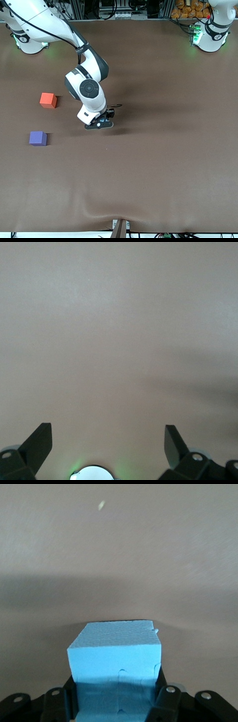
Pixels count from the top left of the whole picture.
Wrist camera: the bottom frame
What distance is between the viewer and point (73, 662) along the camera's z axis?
127 millimetres

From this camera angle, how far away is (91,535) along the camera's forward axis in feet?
0.574

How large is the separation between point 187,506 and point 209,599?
3.35 inches

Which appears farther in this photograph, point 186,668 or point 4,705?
point 186,668

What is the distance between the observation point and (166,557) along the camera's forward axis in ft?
0.562

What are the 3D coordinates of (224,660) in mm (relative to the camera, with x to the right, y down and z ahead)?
(104, 57, 182)

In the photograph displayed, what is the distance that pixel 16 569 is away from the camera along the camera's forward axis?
7.34 inches

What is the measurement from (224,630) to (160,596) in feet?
0.233

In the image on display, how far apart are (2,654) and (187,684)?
0.191m

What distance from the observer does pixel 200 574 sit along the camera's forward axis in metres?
0.171

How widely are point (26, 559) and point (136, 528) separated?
10.5 centimetres

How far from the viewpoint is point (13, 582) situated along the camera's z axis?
0.189 metres

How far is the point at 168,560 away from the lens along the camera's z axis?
0.564 ft

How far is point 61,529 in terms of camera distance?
0.177m

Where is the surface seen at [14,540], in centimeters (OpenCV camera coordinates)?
(-9.6, -5.8, 18.2)

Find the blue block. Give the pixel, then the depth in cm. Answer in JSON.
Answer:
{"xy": [115, 668], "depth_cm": 12.6}

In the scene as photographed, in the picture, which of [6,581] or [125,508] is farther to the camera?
[6,581]

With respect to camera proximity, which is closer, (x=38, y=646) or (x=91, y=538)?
(x=91, y=538)
